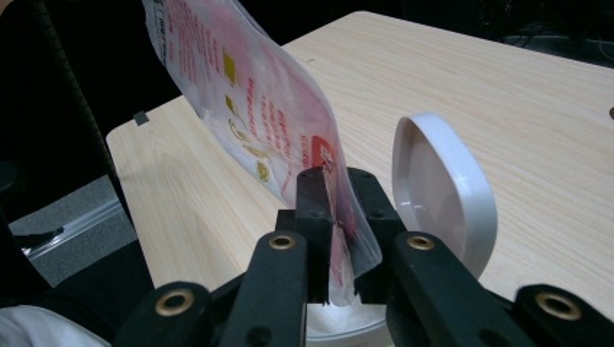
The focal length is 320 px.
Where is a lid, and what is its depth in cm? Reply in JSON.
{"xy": [465, 217], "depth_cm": 10.7}
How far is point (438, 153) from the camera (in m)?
0.119
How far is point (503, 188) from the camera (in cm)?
31.2
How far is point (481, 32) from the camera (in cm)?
151.8
